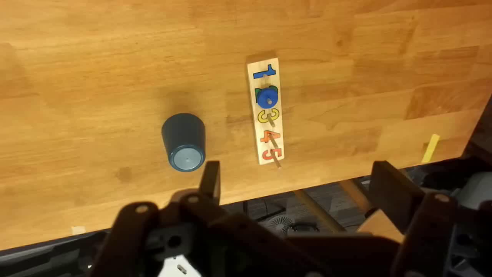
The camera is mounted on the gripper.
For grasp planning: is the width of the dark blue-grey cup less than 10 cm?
Yes
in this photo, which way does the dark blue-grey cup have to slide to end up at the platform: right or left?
right
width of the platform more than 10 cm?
No
